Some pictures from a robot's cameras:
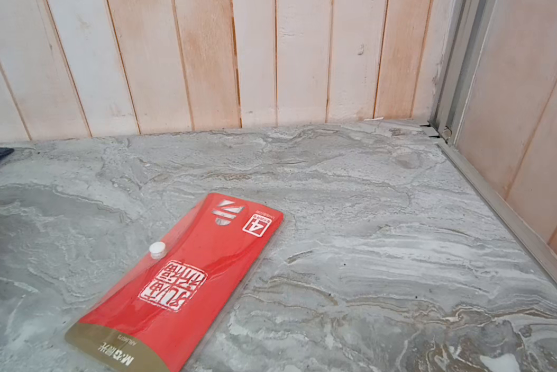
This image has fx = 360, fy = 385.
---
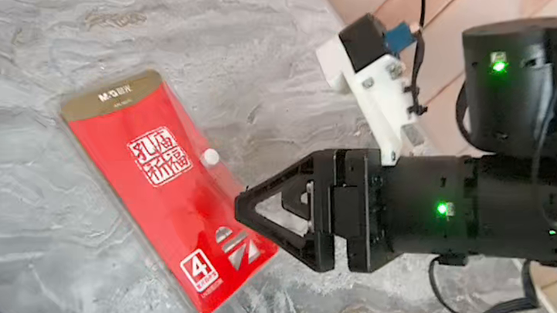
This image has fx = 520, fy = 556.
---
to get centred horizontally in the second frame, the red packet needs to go right.
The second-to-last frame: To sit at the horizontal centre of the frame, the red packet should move right.
